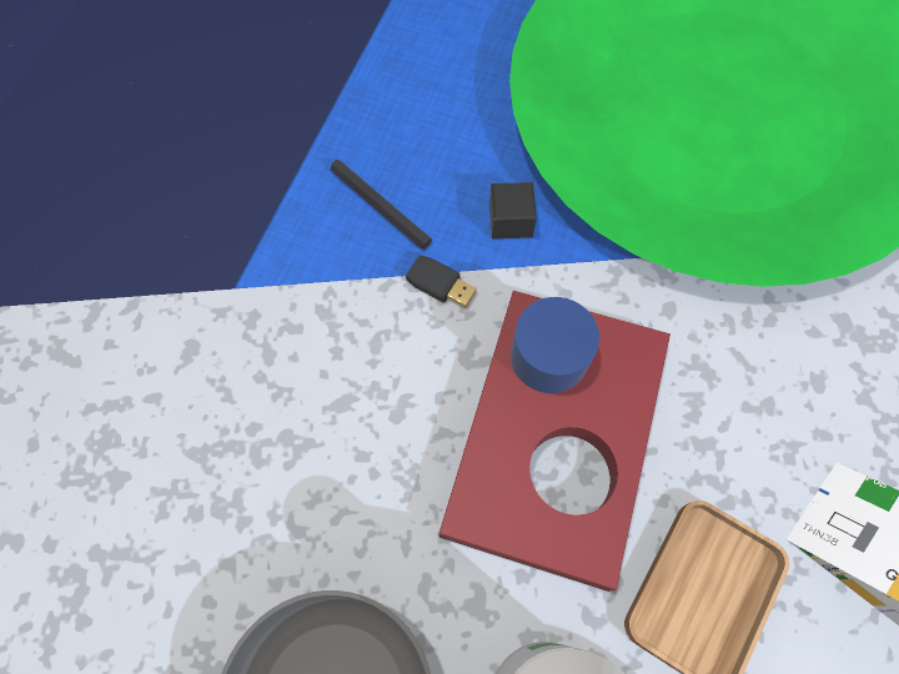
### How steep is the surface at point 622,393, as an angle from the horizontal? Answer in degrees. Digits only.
0

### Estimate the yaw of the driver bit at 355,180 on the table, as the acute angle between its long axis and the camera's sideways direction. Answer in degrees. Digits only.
44

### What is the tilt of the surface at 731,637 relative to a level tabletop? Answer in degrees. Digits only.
0

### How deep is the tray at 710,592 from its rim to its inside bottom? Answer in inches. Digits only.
0.3

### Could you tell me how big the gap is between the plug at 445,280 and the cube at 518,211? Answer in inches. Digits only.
1.2

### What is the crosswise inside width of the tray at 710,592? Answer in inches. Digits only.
2.0

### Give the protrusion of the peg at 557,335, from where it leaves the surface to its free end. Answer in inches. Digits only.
1.2

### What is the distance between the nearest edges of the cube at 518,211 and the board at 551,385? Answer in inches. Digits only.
1.6

